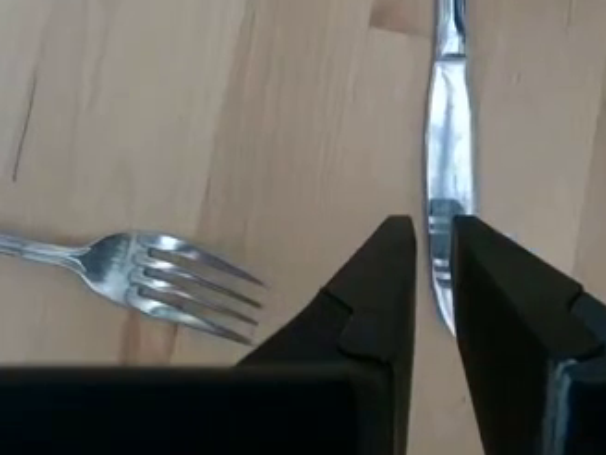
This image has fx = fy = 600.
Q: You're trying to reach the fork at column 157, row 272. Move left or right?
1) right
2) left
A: 2
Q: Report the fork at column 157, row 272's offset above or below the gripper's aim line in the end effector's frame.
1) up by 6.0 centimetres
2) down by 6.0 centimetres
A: 2
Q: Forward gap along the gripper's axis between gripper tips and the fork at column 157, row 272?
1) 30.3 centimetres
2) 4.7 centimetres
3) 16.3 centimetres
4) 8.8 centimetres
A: 4
